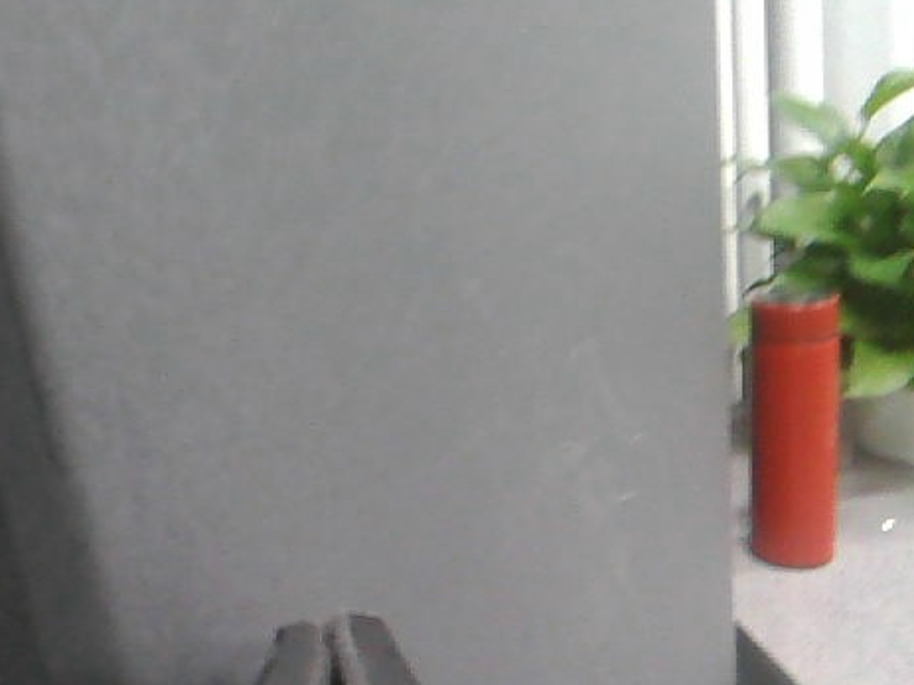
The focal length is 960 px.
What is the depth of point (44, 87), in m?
0.107
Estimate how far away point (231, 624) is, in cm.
14.0
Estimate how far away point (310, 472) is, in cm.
15.3
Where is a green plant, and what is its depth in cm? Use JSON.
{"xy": [869, 220], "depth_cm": 83.7}
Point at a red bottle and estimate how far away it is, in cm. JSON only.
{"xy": [794, 429], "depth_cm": 72.4}
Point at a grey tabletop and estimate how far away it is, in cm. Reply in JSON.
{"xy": [839, 654], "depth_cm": 64.4}
